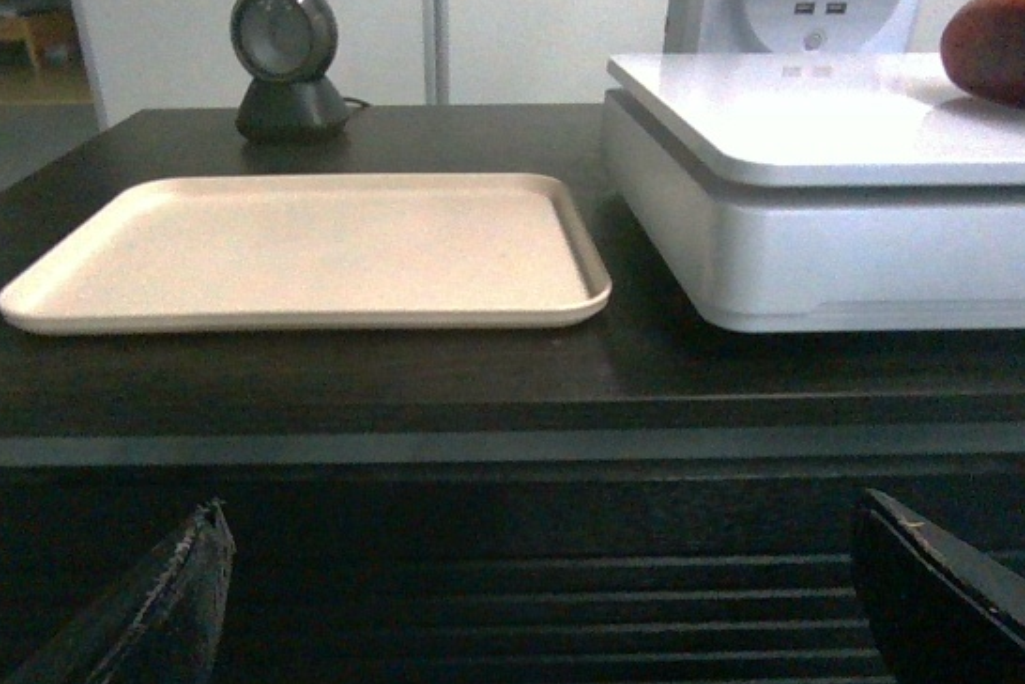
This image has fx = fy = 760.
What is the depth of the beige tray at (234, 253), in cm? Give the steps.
True size ≈ 30.5 cm
Opposite edges: (39, 257), (595, 248)
Apparent size = √((595 − 39)² + (257 − 248)²) = 556 px
Distance from the camera = focal length × true size ÷ apparent size = 760 × 30.5 ÷ 556 = 41.7 cm
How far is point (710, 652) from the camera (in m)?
0.373
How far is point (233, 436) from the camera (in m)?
0.316
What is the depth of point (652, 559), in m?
0.342
